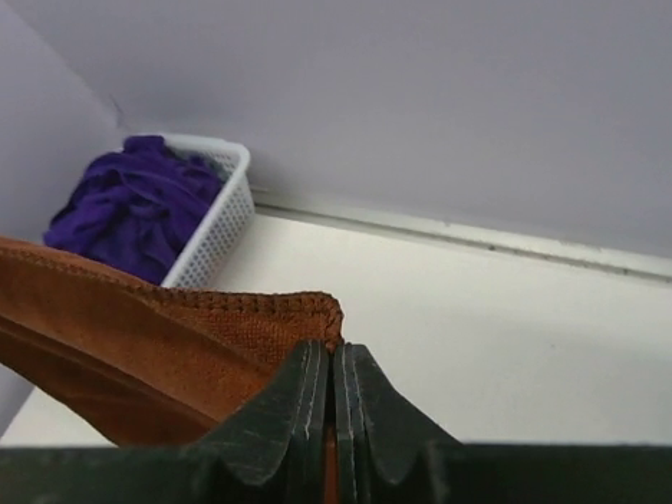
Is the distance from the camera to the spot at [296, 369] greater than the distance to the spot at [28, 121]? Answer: No.
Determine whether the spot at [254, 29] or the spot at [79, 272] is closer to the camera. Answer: The spot at [79, 272].
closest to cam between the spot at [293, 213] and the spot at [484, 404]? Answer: The spot at [484, 404].
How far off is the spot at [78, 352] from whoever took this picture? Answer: Approx. 21.1 cm.
